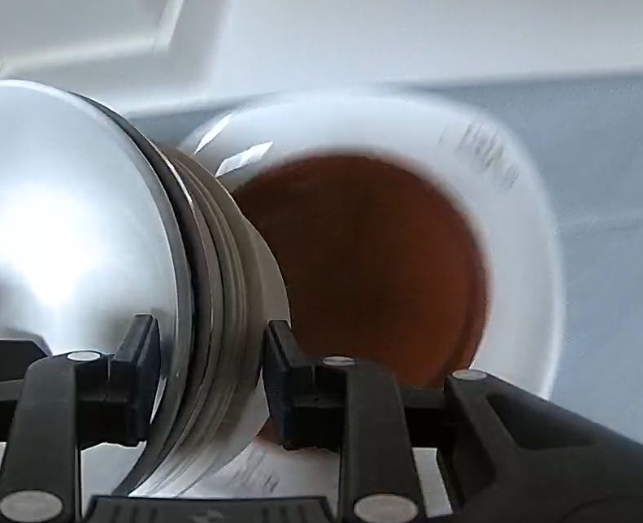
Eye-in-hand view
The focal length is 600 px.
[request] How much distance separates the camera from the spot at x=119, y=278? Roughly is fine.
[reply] Around 17 centimetres.
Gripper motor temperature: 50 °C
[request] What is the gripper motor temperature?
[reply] 50 °C
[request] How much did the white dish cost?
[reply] I can't tell its price from the photo.
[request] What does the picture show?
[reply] A black gripper is by a stack of round, plate-like discs, next to a white dish with a reddish-brown center on a grey surface.
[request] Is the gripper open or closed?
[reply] It looks open.
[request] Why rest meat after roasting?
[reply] Resting helps the meat keep more of its juices when it is cut.
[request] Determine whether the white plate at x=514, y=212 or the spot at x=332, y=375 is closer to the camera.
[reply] The spot at x=332, y=375.
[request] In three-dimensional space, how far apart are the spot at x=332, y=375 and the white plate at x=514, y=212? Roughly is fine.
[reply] Around 21 centimetres.
